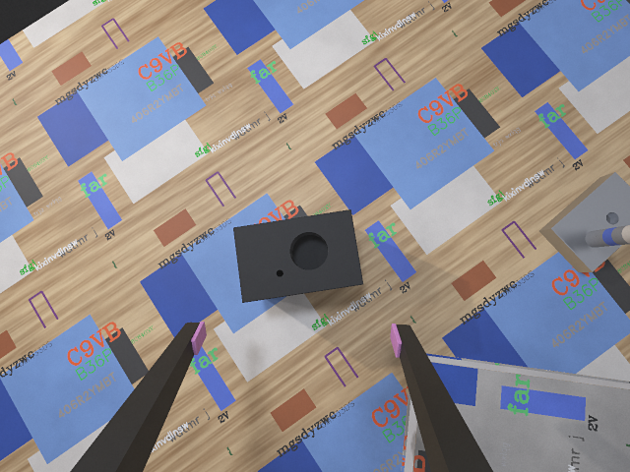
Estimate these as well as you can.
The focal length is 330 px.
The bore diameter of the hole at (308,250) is 0.9 inches.
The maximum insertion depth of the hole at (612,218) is 0.3 inches.
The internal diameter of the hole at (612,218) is 0.4 inches.
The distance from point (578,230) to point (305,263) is 8.3 inches.
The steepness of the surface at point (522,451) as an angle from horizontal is 0 degrees.
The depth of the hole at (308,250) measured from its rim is 0.6 inches.
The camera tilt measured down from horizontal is 83 degrees.
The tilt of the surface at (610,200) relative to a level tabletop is 0 degrees.
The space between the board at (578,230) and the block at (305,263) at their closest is 6.0 inches.
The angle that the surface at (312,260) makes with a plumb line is 90 degrees.
